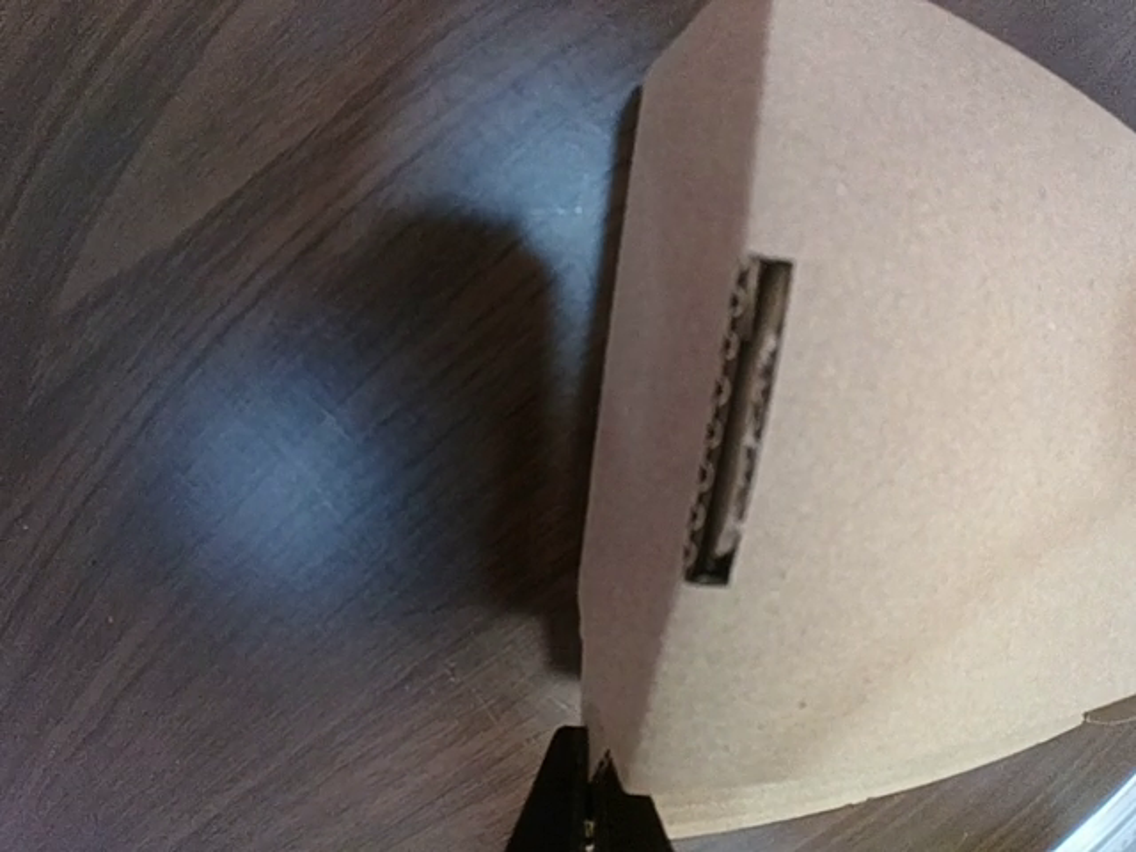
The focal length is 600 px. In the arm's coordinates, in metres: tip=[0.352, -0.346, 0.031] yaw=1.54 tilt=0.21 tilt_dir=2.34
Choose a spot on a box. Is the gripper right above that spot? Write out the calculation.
Box: at (923, 444)
Spot straight below the gripper: (572, 676)
Gap right in the picture ≈ 0.038 m
Gap up in the picture ≈ 0.058 m
Picture right, in the arm's axes = (cos(yaw), sin(yaw)) = (cos(1.54), sin(1.54)) = (0.031, 1.000)
Picture up, in the arm's axes = (-sin(yaw), cos(yaw)) = (-1.000, 0.031)
Move = gap right × picture right + gap up × picture up = 0.038 × (0.031, 1.000) + 0.058 × (-1.000, 0.031) = (-0.057, 0.040) m
New position = tip + move = (0.352, -0.346) + (-0.057, 0.040) = (0.295, -0.306) m
Distance to move = √((-0.057)² + 0.040²) = 0.070 m
Lined up (within 0.02 m)? 0.070 ≥ 0.02, so no
